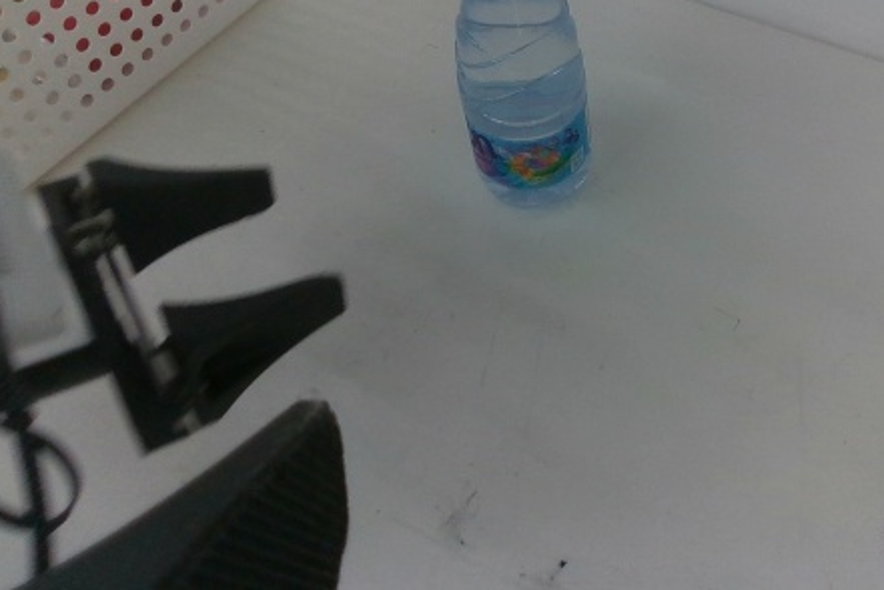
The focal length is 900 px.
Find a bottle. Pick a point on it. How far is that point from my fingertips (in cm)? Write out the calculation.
Where the fingertips would meet: pixel (612, 477), depth ~ 11.9 cm
Bottle: pixel (522, 79), depth ~ 43.0 cm
Forward = object depth - fingertip depth = 43.0 - 11.9 = 31.1 cm
Right of the fingertips ~ -2.3 cm
Down from the fingertips ~ -10.5 cm
Total distance = sqrt(forward**2 + right**2 + down**2) = sqrt(31.1**2 + (-2.3)**2 + (-10.5)**2) = 32.9 cm
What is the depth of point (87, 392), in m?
0.446
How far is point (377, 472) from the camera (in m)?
0.415
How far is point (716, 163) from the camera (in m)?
0.525
